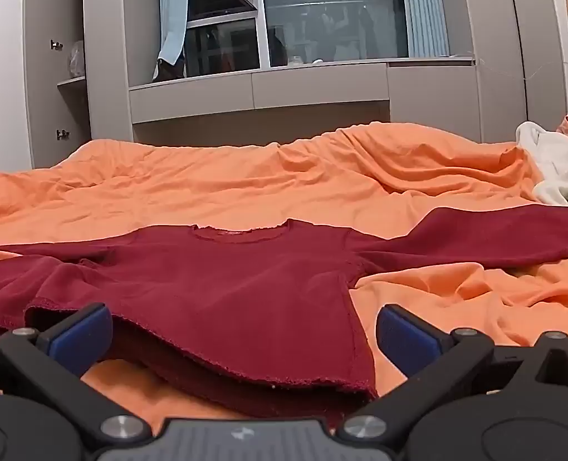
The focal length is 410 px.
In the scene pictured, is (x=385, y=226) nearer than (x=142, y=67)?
Yes

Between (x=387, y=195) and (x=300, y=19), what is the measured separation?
216.7 centimetres

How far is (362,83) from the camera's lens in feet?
6.212

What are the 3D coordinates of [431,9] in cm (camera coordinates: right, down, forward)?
(92.3, -131.4, 212.4)

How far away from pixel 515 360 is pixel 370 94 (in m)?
1.984

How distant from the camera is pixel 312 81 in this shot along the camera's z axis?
1.921m

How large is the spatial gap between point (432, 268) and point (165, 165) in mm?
1147

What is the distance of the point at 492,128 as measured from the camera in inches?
72.95

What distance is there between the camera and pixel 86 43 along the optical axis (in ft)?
6.567

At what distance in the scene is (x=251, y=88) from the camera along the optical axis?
6.461ft

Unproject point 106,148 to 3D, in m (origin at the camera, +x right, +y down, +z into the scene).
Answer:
(-0.686, -0.317, 1.476)

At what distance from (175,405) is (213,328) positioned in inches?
1.84

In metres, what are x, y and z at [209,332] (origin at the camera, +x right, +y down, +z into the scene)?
(-0.038, 0.053, 0.209)

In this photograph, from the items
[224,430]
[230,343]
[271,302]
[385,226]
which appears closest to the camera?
[224,430]

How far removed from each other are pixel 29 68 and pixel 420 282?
2344 mm

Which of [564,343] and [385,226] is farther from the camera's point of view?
[385,226]

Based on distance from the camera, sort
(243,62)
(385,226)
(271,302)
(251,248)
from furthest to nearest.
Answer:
(243,62) > (385,226) > (251,248) > (271,302)

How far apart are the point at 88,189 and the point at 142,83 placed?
1227 mm

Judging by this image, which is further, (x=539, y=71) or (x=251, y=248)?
(x=539, y=71)

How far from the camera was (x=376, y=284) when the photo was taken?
392 millimetres

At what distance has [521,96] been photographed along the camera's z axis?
5.848ft

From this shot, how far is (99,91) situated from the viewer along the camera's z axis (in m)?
2.058

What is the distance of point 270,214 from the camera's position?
0.813 metres
